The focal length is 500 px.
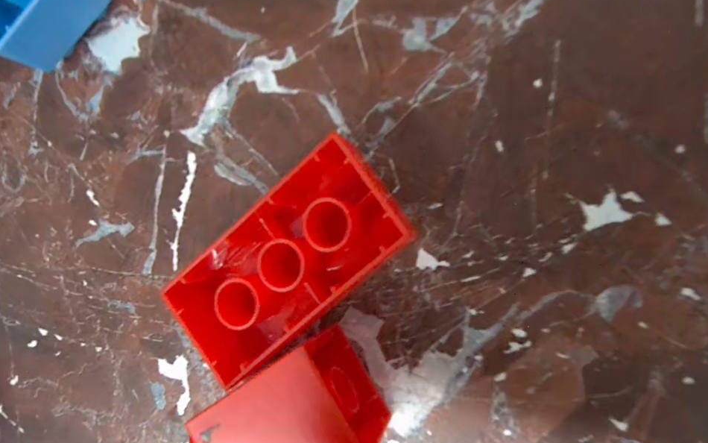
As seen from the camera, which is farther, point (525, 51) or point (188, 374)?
point (188, 374)

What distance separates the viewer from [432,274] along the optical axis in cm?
14.6

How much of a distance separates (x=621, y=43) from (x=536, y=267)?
60 millimetres

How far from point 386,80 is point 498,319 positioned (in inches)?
2.84

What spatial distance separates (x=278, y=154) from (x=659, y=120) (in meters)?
0.108

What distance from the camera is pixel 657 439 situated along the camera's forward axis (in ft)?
0.425

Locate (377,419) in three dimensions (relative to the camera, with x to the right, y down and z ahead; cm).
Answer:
(0.7, 5.2, 13.9)

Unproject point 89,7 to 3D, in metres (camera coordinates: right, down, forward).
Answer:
(-0.079, -0.060, 0.162)

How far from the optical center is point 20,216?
0.181 metres

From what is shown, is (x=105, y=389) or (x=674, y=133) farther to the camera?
(x=105, y=389)

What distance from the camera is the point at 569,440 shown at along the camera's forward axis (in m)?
0.135

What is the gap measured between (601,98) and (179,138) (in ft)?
0.416

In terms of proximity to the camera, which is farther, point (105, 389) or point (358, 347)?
point (105, 389)

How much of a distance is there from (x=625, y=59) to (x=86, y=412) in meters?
0.197

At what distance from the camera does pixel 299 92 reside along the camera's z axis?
0.156m

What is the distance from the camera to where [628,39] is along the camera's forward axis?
133mm

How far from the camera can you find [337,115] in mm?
153

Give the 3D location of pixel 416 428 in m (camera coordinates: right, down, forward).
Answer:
(0.019, 0.058, 0.146)

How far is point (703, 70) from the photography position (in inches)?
5.03

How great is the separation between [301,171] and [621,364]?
100 mm

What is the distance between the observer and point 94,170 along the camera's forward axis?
0.174 m
